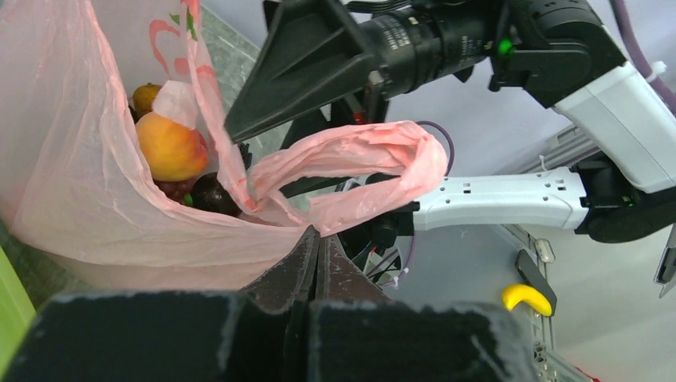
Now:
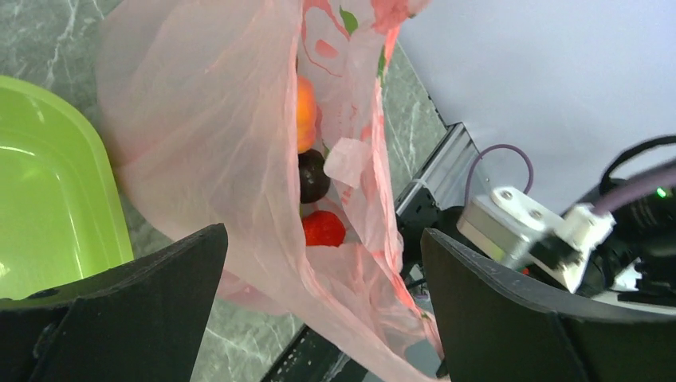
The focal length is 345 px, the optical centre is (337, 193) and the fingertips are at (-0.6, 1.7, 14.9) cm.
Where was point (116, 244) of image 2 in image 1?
[12, 300]
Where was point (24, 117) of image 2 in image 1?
out of view
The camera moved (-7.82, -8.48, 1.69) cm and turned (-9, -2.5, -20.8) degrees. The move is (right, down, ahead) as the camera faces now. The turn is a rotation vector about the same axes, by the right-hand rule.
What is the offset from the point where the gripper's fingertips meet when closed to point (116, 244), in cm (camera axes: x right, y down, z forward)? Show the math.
In image 1: (12, 300)
Lens distortion: small
Corrected for the turn = (12, 300) rotated by (9, 2.5, 20.8) degrees = (35, 129)
Shift in y = 129 - 244 = -115 px
Pixels from centre = 129 - 193 = -64 px
Depth = (focal length * move down - pixels from centre * move ahead) / shift = (345 * (-8.48) - (-64) * 1.69) / (-115) = (-2925.6 - (-108.16)) / (-115) = -2817.44 / (-115) = 24.5 cm
Right of the camera = (x - centre x) * depth / focal length = (116 - 337) * 24.5 / 345 = -15.7 cm
Down from the camera = (y - centre y) * depth / focal length = (244 - 193) * 24.5 / 345 = 3.6 cm
Offset = (right, down, depth) - fingertips = (-15.7, 3.6, 24.5) - (-0.6, 1.7, 14.9) = (-15.1, 1.9, 9.6) cm
If I closed now, would that point be between the fingertips? no
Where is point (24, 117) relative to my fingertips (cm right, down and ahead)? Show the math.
In image 1: out of view, so can't triangulate
Estimated depth ≈ 24.9 cm
Right of the camera ≈ -22.9 cm
Down from the camera ≈ -5.6 cm
Offset = (right, down, depth) - fingertips = (-22.9, -5.6, 24.9) - (-0.6, 1.7, 14.9) = (-22.3, -7.3, 10.0) cm
If I closed now, would that point be between the fingertips? no
